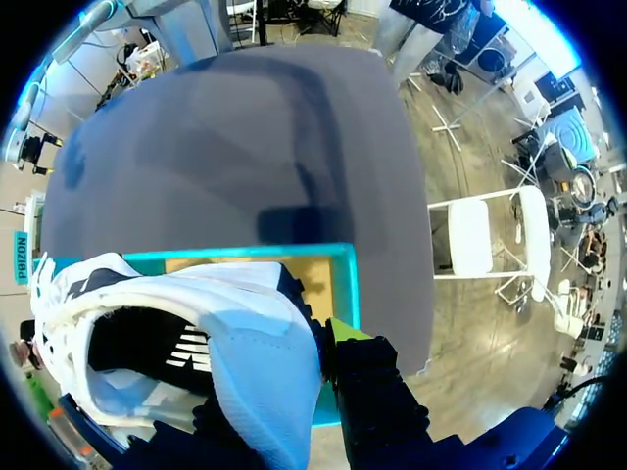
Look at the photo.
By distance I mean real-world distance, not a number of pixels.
- measured distance the point at <436, 150> to the point at <170, 167>: 169.0 cm
- measured distance the point at <304, 229> to the point at <336, 147>: 19.7 cm
- measured distance the point at <238, 156> to the point at <277, 103>: 16.9 cm
- the point at <304, 229>/the point at <482, 237> farther from lens: the point at <482, 237>
- distance camera to the point at <170, 167>: 38.9 cm
